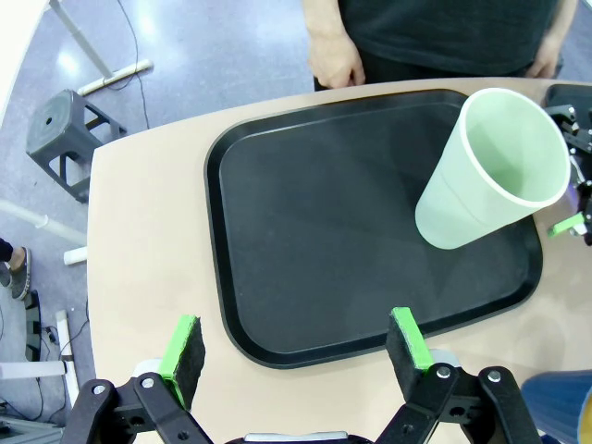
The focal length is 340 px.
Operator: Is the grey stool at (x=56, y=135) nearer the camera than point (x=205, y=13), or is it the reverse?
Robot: the grey stool at (x=56, y=135)
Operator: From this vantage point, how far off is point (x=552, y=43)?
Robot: 38.8 cm
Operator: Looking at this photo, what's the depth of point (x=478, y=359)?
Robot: 28.9 cm
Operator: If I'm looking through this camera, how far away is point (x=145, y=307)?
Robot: 33.0 cm
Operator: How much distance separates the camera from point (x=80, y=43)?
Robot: 125.0 cm
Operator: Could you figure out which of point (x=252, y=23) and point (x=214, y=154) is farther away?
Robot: point (x=252, y=23)
